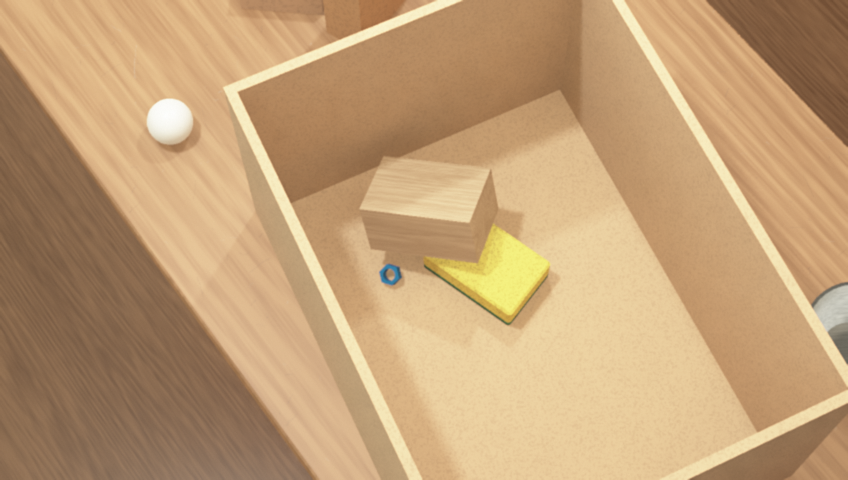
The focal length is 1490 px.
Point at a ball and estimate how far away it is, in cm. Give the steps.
Location: (170, 121)
Endpoints: (154, 105), (186, 137)
Size in the image = √((186 - 154)² + (137 - 105)²) = 45 px
Real size ≈ 3.8 cm
Depth = focal length × real size / size in the image = 1490 × 3.8 / 45 = 125.8 cm
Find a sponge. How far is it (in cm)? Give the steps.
Location: (496, 275)
Endpoints: (465, 295), (508, 234)
Size in the image = √((508 - 465)² + (295 - 234)²) = 75 px
Real size ≈ 6.2 cm
Depth = focal length × real size / size in the image = 1490 × 6.2 / 75 = 123.2 cm
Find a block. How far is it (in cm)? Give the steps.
Location: (430, 209)
Endpoints: (363, 200), (494, 216)
Size in the image = √((494 - 363)² + (216 - 200)²) = 132 px
Real size ≈ 10.9 cm
Depth = focal length × real size / size in the image = 1490 × 10.9 / 132 = 123.0 cm
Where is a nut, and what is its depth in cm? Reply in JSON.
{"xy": [384, 275], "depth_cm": 125.7}
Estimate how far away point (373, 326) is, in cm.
124.6
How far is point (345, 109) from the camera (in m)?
1.186
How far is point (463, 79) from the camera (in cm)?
123.2
